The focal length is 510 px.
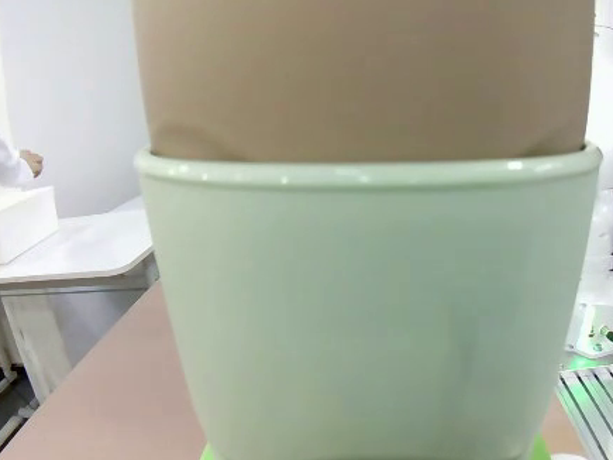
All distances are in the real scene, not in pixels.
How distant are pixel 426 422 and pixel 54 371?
2.363 metres

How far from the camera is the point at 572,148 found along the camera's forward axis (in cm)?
6.3

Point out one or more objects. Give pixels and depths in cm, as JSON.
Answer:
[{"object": "basket", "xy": [4, 225], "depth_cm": 124.1}]

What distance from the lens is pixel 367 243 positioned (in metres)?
0.060

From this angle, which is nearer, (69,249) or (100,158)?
(69,249)

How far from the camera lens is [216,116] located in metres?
0.062

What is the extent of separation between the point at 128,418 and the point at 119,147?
2350mm

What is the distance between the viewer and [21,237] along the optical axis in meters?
1.320

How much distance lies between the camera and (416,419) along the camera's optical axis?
6.9 cm

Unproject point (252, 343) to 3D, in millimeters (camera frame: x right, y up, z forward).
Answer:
(-7, -15, 69)

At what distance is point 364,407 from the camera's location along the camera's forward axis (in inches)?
2.71

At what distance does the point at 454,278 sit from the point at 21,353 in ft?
8.024

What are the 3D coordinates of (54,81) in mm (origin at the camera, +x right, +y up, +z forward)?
(-1112, 672, 2015)

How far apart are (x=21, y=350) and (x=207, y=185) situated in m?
2.424

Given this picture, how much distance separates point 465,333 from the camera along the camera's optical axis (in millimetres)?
65

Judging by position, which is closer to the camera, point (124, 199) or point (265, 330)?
point (265, 330)

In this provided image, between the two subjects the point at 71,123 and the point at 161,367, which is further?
the point at 71,123

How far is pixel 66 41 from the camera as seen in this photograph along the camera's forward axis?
2.111 meters
